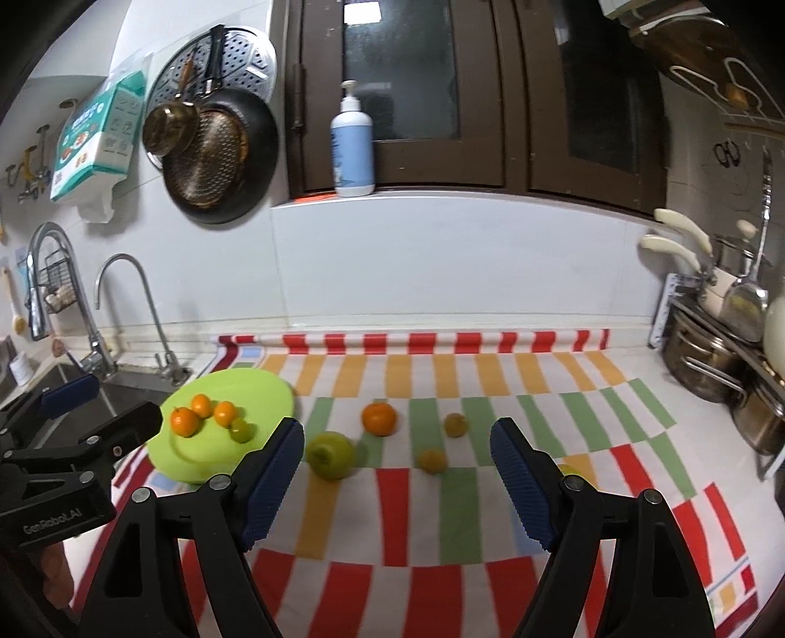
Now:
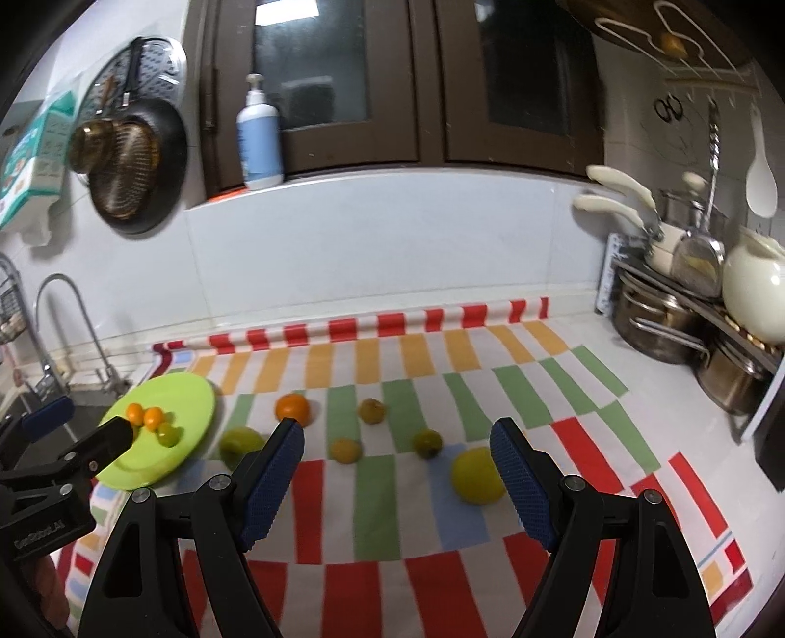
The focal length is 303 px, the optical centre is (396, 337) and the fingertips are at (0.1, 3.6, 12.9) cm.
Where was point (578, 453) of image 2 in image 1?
[631, 477]
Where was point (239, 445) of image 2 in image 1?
[331, 450]
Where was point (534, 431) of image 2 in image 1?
[596, 454]
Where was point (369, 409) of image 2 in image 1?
[455, 423]
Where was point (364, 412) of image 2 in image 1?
[449, 425]
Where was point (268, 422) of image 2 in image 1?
[352, 428]
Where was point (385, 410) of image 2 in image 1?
[467, 424]
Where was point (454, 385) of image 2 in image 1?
[526, 406]
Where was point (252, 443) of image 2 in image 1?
[345, 449]
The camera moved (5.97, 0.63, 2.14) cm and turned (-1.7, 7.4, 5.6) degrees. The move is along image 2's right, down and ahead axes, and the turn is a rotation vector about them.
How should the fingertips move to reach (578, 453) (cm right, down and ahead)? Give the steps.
Match in image 1: (631, 477)
Lens distortion: too large to triangulate
Depth: about 25.4 cm
Right of the camera: about 18.7 cm
Down from the camera: about 11.9 cm
From the fingertips = (right, down, depth) - fingertips = (18.7, 11.9, 25.4) - (0.1, 3.6, 12.9) = (18.6, 8.3, 12.5) cm
Would closing now pinch that exact spot? no
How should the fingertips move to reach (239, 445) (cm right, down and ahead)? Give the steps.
Match in image 1: (331, 450)
Lens distortion: too large to triangulate
Depth: about 24.1 cm
Right of the camera: about -14.6 cm
Down from the camera: about 10.0 cm
From the fingertips = (right, down, depth) - fingertips = (-14.6, 10.0, 24.1) - (0.1, 3.6, 12.9) = (-14.7, 6.4, 11.2) cm
Would closing now pinch that exact spot? no
